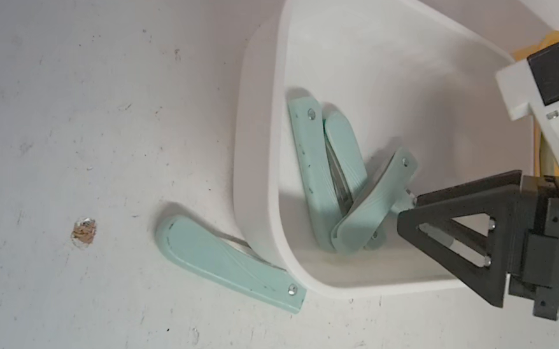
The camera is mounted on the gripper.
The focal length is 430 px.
What's the depth to the spot at pixel (79,198)? Give it in centimetres. Format: JSON -> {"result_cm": 22.4}
Going by depth from the camera, is the spot at pixel (295,168) the nearer one relative to the spot at pixel (56,112)? Format: JSON -> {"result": false}
Does the camera see the spot at pixel (156,136) from a shorter distance than the spot at pixel (320,58)? Format: JSON -> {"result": true}
Looking at this photo, what's the depth of the spot at pixel (328,156)? Give it in centimetres. Format: JSON -> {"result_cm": 31.1}
Find the distance between the spot at pixel (190,228) and the camera. Give it in centimetres. Format: JSON -> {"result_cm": 24.9}
